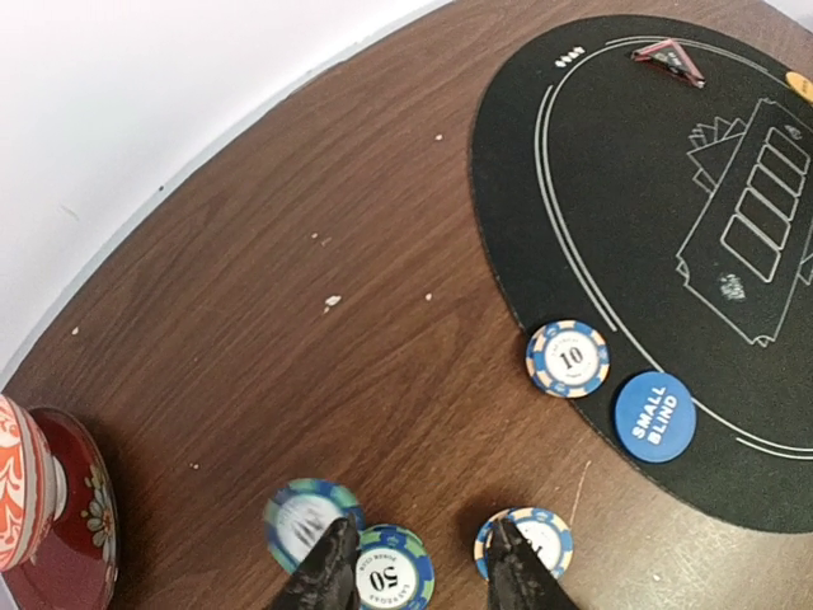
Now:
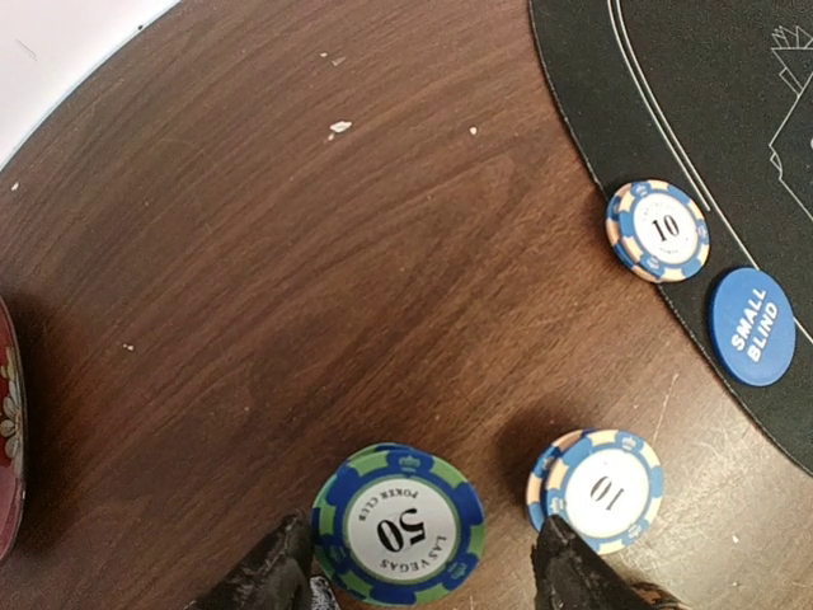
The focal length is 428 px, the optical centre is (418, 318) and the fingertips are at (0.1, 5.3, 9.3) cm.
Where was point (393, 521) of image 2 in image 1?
[379, 572]
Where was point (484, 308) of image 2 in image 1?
[442, 430]
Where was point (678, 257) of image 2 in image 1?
[581, 379]
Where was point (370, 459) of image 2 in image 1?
[370, 536]
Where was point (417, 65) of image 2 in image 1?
[385, 242]
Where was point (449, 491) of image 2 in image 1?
[413, 559]
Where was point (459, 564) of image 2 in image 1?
[415, 603]
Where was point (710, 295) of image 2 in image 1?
[615, 399]
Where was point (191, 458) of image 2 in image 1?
[247, 542]
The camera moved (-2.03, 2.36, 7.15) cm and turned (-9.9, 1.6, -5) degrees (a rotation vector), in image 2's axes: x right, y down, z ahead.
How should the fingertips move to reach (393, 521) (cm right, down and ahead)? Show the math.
Match in image 1: (379, 572)
Lens distortion: too large to triangulate
Depth: about 8.8 cm
Right of the camera: about -0.5 cm
Down from the camera: about 4.5 cm
From the fingertips = (right, down, depth) - fingertips = (-0.5, 4.5, 8.8) - (0.1, 5.3, 9.3) = (-0.6, -0.8, -0.5) cm
Is that point where the fingertips would close? yes
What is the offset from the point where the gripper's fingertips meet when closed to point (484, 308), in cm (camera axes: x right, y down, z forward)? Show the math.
Match in image 1: (442, 430)
Lens distortion: small
Without the rotation = (442, 430) rotated by (9.9, -1.6, 5) degrees = (423, 355)
Shift in x = 423 - 484 = -61 px
Pixels from centre = 423 - 418 = 5 px
Depth = (focal length * move right - pixels from centre * move ahead) / shift = (428 * (-2.03) - 5 * 7.15) / (-61) = (-868.84 - 35.75) / (-61) = -904.59 / (-61) = 14.8 cm
Right of the camera = (x - centre x) * depth / focal length = (484 - 418) * 14.8 / 428 = 2.3 cm
Down from the camera = (y - centre y) * depth / focal length = (308 - 318) * 14.8 / 428 = -0.3 cm
From the fingertips = (right, down, depth) - fingertips = (2.3, -0.3, 14.8) - (0.1, 5.3, 9.3) = (2.2, -5.6, 5.5) cm
Is that point where the fingertips would close? no
